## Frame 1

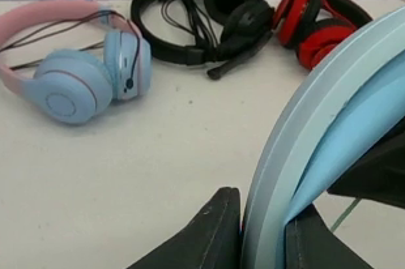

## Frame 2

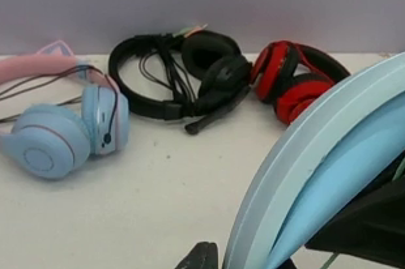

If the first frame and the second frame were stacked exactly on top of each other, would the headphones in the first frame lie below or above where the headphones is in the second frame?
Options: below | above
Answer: above
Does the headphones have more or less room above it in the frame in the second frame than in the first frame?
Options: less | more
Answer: more
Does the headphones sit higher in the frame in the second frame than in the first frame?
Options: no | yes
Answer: no
